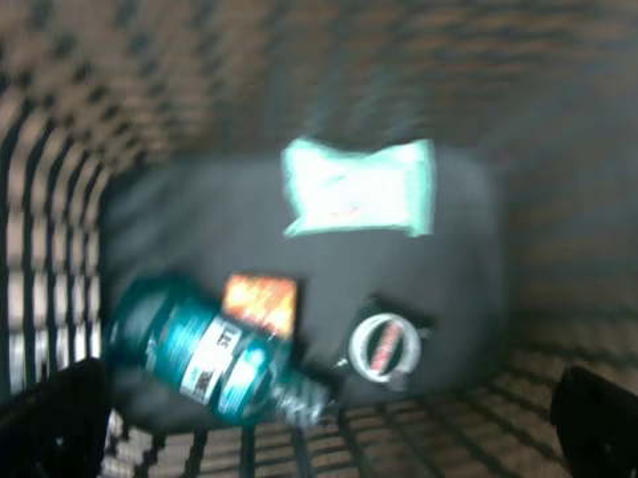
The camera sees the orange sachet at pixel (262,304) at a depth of 34.9 cm.
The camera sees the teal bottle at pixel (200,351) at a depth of 32.3 cm.
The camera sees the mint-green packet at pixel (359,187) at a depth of 38.4 cm.
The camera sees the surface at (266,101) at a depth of 29.3 cm.
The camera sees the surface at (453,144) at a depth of 40.5 cm.
